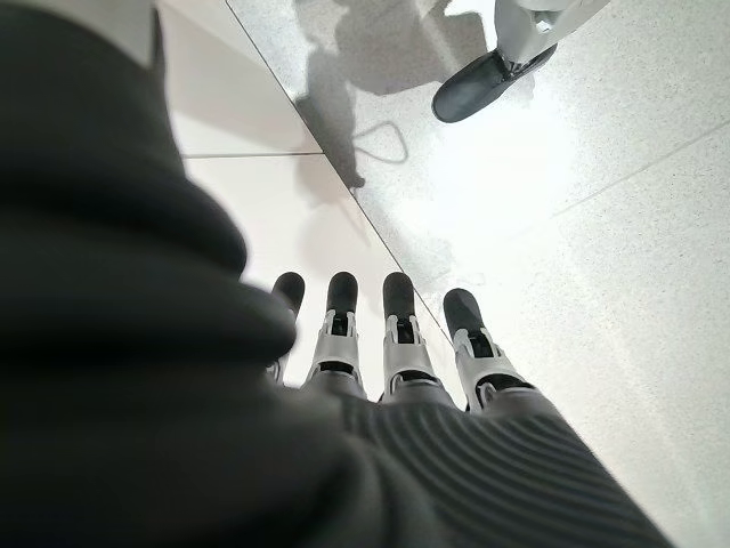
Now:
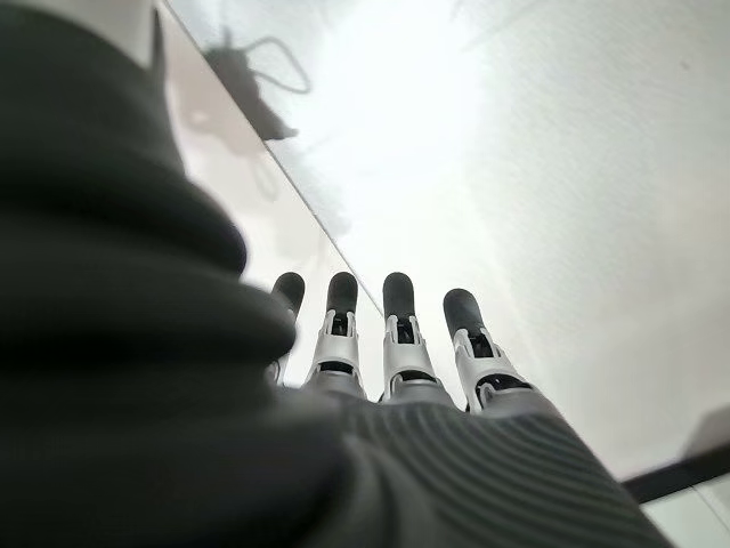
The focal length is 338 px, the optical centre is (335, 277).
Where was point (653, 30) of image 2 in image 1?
out of view
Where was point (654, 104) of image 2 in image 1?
out of view
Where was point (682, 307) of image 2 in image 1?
out of view
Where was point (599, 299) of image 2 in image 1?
out of view
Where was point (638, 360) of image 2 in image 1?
out of view
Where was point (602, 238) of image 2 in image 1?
out of view
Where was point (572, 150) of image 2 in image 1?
out of view
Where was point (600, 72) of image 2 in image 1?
out of view
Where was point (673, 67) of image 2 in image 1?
out of view
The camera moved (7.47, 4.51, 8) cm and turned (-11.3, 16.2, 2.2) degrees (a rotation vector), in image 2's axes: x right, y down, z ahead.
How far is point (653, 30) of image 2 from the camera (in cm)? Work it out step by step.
Same point in image 1: out of view, so can't triangulate
Depth ≈ 42.7 cm
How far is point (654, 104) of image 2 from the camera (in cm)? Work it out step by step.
Same point in image 1: out of view, so can't triangulate
Depth ≈ 47.0 cm
